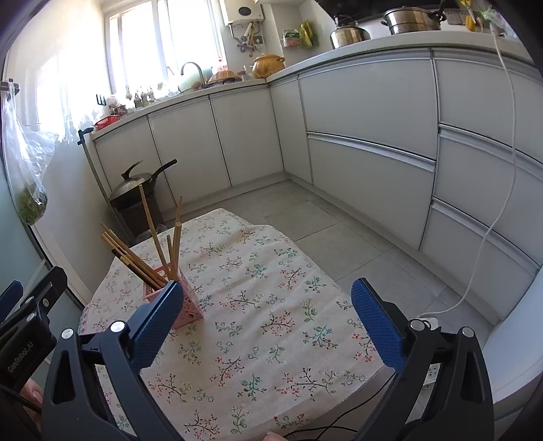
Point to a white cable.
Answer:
[505, 205]

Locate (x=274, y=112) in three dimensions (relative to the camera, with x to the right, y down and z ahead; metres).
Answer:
(0.042, -0.760, 1.271)

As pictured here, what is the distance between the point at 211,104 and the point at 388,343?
1370 mm

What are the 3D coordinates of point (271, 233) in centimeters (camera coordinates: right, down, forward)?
(0.9, 2.4, 55.2)

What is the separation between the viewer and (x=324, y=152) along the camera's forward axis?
0.95m

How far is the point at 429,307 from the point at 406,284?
0.426 feet

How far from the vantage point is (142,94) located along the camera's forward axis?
4.269 ft

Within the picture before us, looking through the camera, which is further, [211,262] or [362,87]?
[362,87]

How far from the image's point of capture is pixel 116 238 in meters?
0.32

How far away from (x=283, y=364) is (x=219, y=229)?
428 millimetres

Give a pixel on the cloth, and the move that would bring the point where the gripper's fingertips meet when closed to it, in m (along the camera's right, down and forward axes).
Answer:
(271, 321), offset (0.005, 0.128, 0.198)

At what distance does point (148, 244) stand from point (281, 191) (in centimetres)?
99.2

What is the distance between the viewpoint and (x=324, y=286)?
365 millimetres

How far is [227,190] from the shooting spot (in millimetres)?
1424

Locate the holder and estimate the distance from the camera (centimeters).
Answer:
(189, 301), 33.0 centimeters

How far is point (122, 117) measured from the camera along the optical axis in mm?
1264

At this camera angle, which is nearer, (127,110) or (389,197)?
(389,197)

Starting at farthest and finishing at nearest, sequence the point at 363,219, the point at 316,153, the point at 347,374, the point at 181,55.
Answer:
the point at 181,55
the point at 316,153
the point at 363,219
the point at 347,374

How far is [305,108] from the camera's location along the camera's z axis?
936 millimetres

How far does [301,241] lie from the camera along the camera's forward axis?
0.93 m
